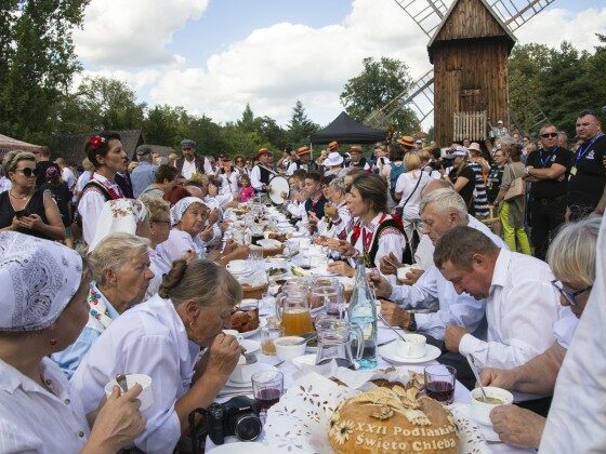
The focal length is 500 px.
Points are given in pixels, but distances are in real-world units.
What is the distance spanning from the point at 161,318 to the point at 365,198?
10.2ft

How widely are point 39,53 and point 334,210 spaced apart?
27.0 m

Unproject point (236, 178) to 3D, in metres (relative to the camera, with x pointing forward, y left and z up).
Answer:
(14.60, 1.93, 1.40)

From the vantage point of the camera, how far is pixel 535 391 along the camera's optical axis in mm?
2183

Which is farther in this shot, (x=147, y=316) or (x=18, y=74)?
(x=18, y=74)

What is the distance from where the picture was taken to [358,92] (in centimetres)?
7276

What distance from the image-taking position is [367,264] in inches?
190

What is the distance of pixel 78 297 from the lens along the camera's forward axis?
176 centimetres

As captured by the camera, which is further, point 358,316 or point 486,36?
point 486,36

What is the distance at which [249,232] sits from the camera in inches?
256

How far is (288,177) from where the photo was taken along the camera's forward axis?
1437 cm

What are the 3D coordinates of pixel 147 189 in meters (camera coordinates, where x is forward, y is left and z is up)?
(5.83, 1.79, 0.43)

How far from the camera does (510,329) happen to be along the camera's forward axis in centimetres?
247

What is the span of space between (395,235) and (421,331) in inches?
65.1

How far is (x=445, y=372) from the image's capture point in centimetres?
201

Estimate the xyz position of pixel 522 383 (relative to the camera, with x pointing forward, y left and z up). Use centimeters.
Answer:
(215, -95, -68)

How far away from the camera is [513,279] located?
2572 mm

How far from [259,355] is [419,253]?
2.48 meters

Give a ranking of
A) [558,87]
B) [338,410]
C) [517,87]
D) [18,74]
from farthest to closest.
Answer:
[517,87]
[558,87]
[18,74]
[338,410]

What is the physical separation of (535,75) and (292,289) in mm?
65092

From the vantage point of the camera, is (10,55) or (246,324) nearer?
(246,324)

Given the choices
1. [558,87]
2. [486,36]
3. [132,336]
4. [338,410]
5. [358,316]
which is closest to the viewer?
[338,410]

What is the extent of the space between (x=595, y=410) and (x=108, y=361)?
1.85 meters
